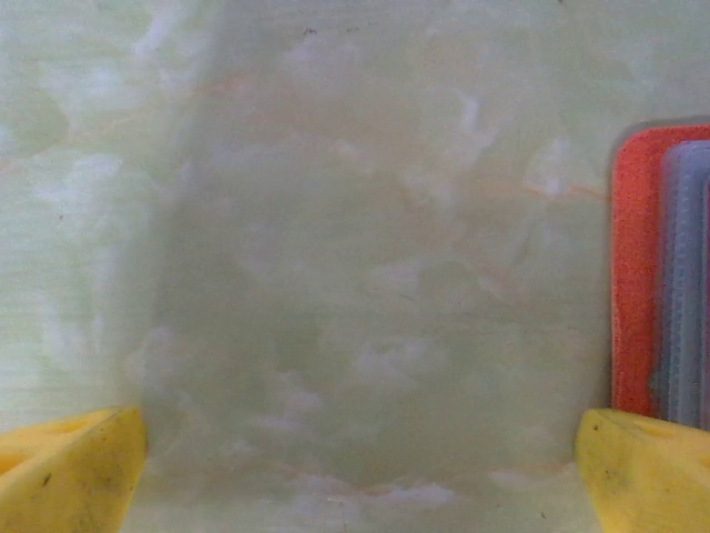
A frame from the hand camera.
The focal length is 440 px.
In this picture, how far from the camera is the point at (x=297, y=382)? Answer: About 94mm
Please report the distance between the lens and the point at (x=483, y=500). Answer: About 95mm
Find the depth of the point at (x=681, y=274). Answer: About 87mm
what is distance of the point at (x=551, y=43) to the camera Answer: About 87mm
